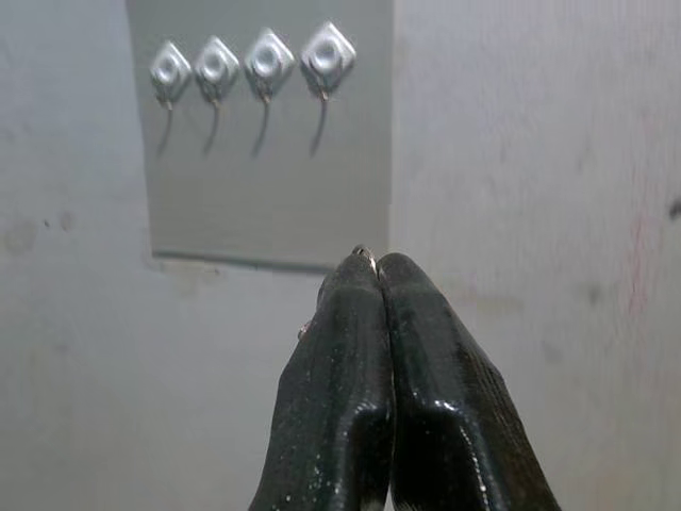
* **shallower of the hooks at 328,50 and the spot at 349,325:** spot at 349,325
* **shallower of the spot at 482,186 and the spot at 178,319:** spot at 482,186
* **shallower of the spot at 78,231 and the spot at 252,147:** spot at 252,147
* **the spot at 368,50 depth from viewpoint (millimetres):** 392
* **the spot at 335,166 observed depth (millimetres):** 423
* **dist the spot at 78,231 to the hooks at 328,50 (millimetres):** 414
